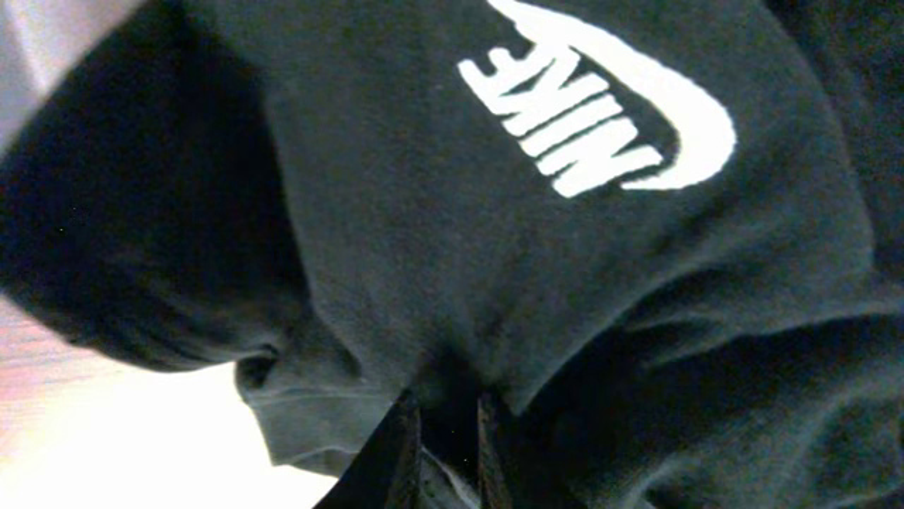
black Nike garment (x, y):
(567, 212)
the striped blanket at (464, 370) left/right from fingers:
no striped blanket in this image
